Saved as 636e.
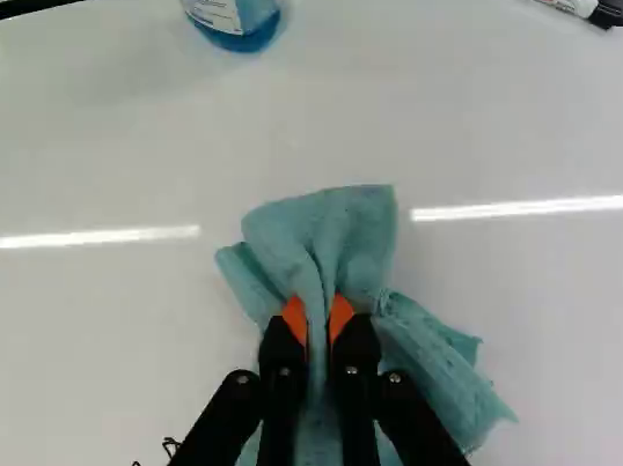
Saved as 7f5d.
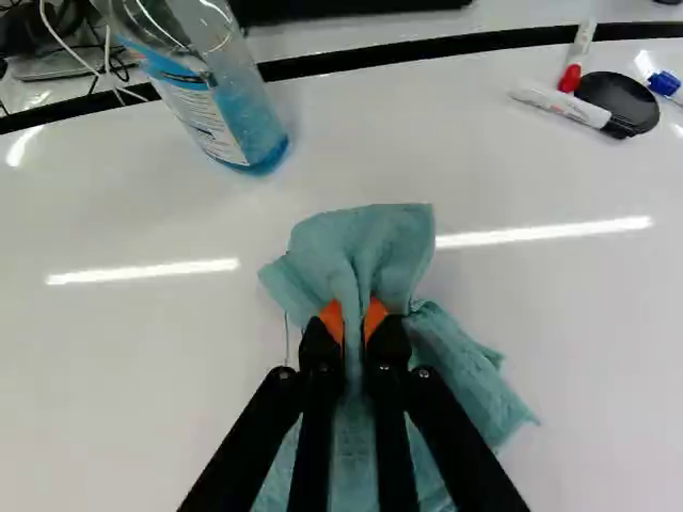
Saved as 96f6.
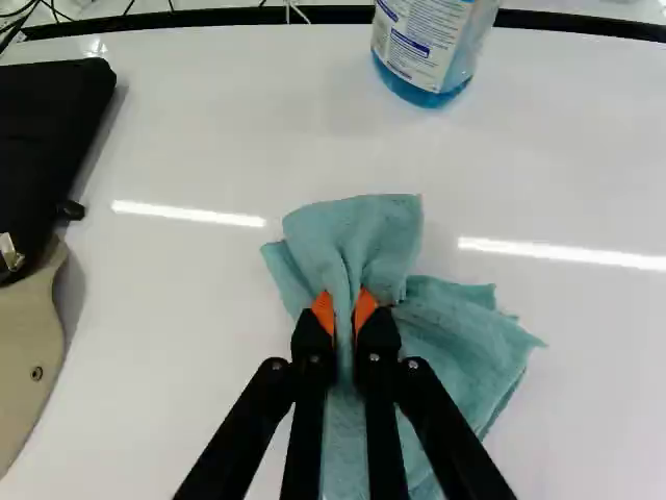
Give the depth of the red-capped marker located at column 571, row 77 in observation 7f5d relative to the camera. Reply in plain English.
The depth of the red-capped marker located at column 571, row 77 in observation 7f5d is 257 millimetres.
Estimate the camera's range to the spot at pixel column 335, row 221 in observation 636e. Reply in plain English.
Looking through the camera, the spot at pixel column 335, row 221 in observation 636e is about 167 millimetres away.
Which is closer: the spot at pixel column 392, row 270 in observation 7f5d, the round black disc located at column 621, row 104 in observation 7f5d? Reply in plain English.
Of the spot at pixel column 392, row 270 in observation 7f5d and the round black disc located at column 621, row 104 in observation 7f5d, the one in front from the camera's view is the spot at pixel column 392, row 270 in observation 7f5d.
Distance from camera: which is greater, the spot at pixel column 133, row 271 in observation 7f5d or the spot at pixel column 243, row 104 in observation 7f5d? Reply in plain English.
Between the spot at pixel column 133, row 271 in observation 7f5d and the spot at pixel column 243, row 104 in observation 7f5d, the object deeper in the scene is the spot at pixel column 133, row 271 in observation 7f5d.
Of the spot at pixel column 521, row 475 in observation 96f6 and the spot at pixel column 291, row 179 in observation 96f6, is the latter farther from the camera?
yes
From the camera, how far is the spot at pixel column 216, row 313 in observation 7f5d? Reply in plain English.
The spot at pixel column 216, row 313 in observation 7f5d is at a depth of 219 millimetres.
